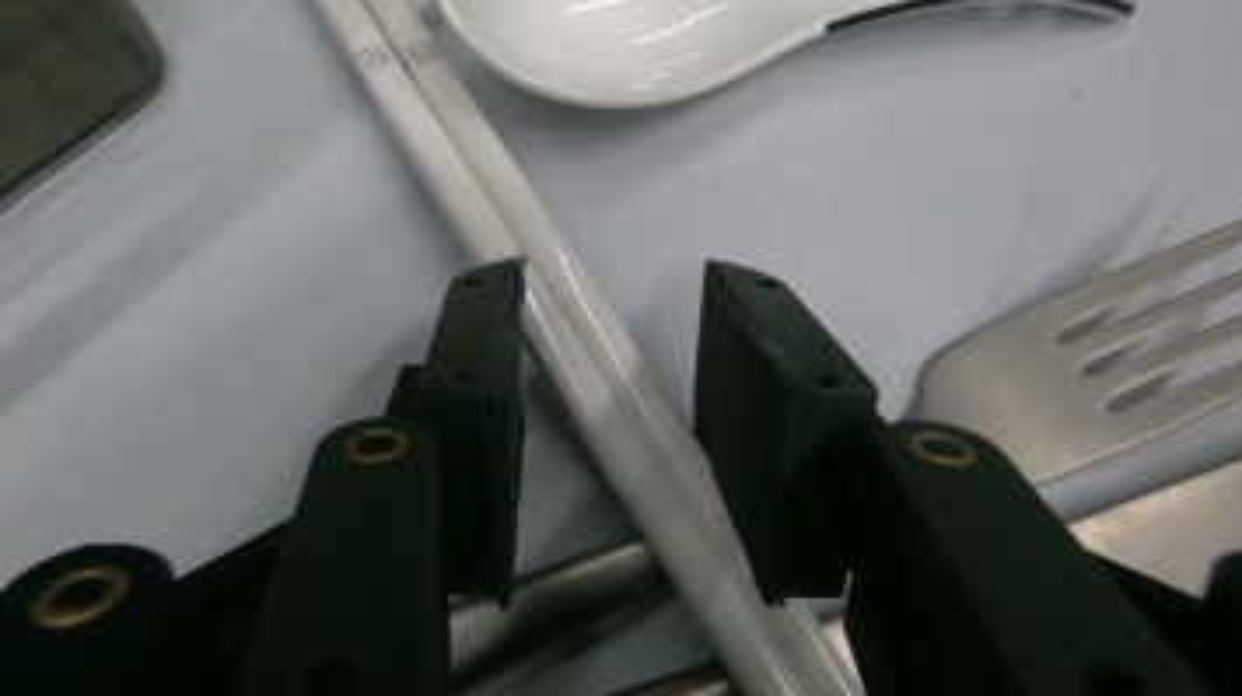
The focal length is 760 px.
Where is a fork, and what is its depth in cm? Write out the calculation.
Pixel: (1054, 389)
Edge pixels: (1090, 281), (1157, 435)
Size in the image = √((1157 − 1090)² + (435 − 281)²) = 168 px
Real size ≈ 2.5 cm
Distance from the camera = focal length × real size ÷ size in the image = 760 × 2.5 ÷ 168 = 11.3 cm
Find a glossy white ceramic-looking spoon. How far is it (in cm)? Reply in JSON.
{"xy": [621, 19], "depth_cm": 13.3}
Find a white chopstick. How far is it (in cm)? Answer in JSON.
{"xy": [778, 655], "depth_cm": 8.2}
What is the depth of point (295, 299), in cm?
12.3
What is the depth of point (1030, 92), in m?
0.142
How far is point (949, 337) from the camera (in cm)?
12.1
